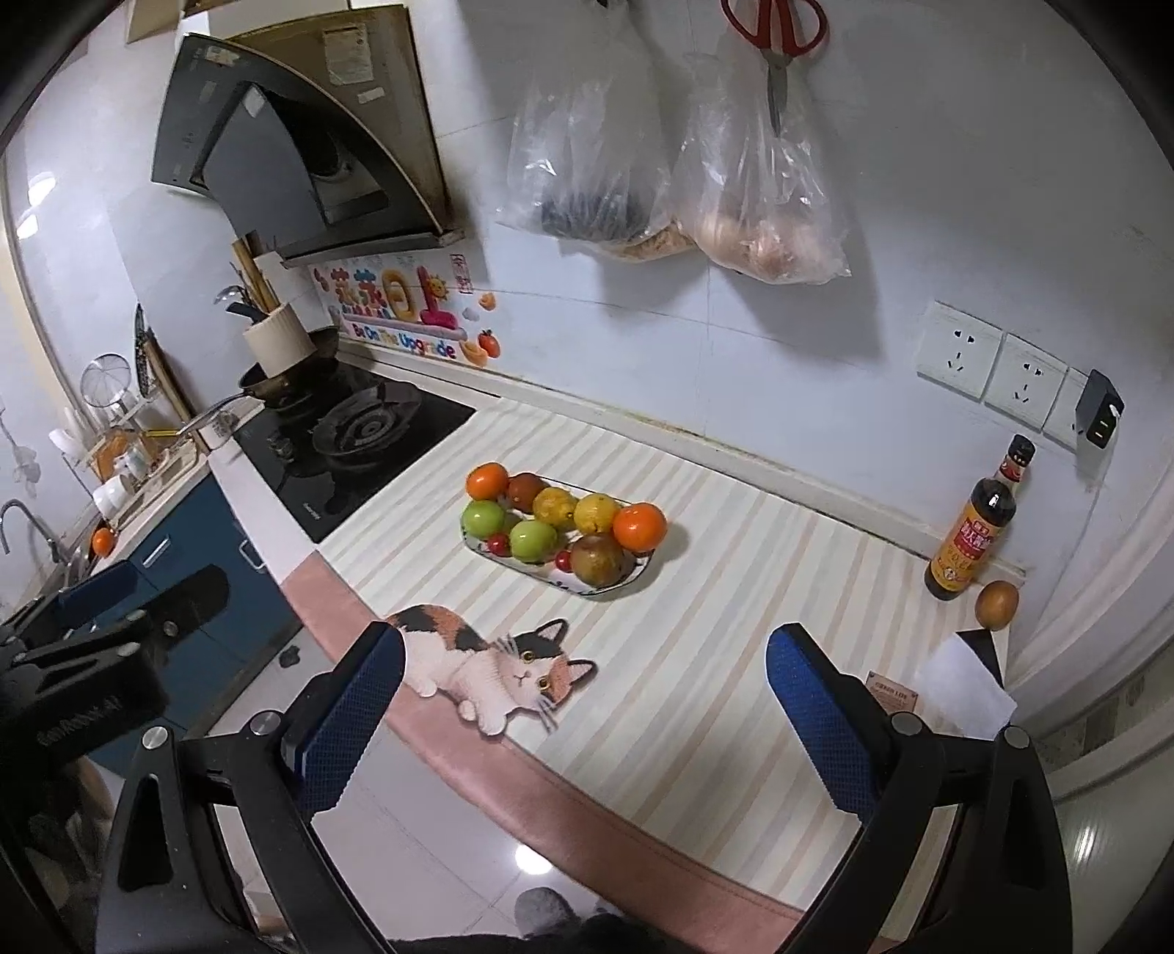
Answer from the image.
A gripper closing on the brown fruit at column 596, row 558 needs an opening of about 0.06 metres.
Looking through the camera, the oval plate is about 0.55 metres away.
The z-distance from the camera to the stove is 0.84 metres.
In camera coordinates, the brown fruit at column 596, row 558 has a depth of 0.52 metres.
